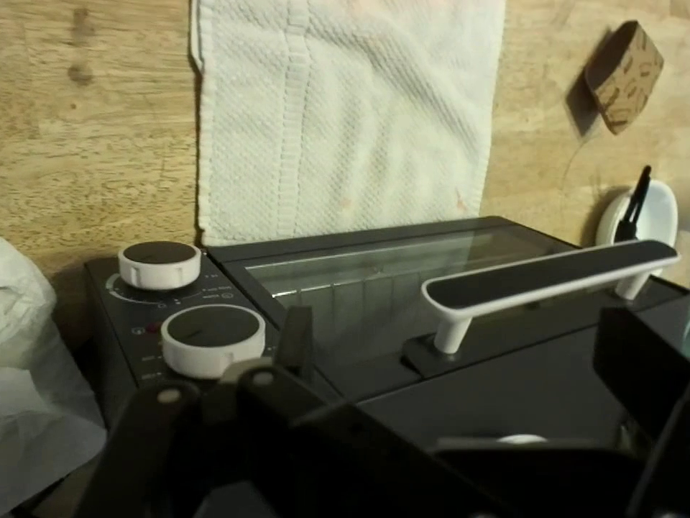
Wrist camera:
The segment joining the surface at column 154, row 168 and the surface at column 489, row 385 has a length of 24.4 cm.
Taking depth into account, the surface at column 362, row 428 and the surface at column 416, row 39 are 39.8 cm apart.
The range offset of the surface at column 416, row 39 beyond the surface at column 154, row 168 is 8.3 cm.
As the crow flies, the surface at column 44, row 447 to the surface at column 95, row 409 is 5.0 cm.
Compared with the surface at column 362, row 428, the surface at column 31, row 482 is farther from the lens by 24.0 cm.
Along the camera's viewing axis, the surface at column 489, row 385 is 25.5 cm out.
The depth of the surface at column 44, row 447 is 33.1 cm.
